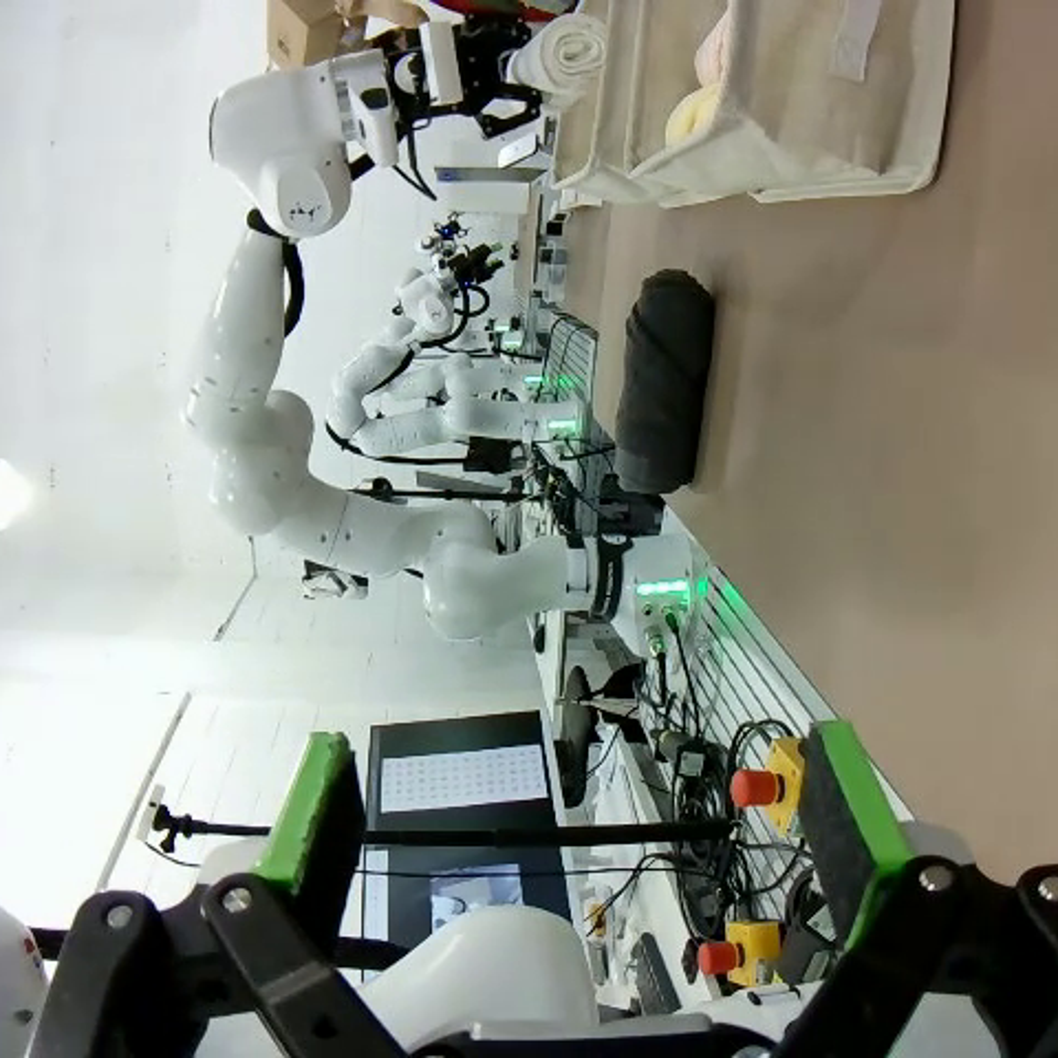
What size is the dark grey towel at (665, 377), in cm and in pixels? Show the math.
True span ≈ 21.4 cm
Endpoints: (653, 494), (677, 270)
Span in the image = √((677 - 653)² + (494 - 270)²) = 225 px
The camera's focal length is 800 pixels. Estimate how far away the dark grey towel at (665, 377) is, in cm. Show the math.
Depth = focal length · true span / span in the image = 800 · 21.4 / 225 = 76.1 cm
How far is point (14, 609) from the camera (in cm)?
423.0
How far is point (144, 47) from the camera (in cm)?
371.8
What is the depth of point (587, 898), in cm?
136.5
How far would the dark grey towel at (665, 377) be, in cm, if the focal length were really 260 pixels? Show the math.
Depth = focal length · true span / span in the image = 260 · 21.4 / 225 = 24.7 cm
